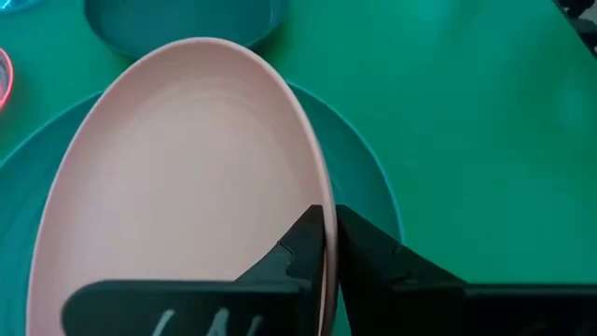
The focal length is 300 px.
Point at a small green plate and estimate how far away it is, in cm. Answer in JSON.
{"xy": [137, 24], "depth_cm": 29.2}
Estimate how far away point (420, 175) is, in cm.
23.6
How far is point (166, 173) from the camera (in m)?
0.169
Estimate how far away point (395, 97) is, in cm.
27.0
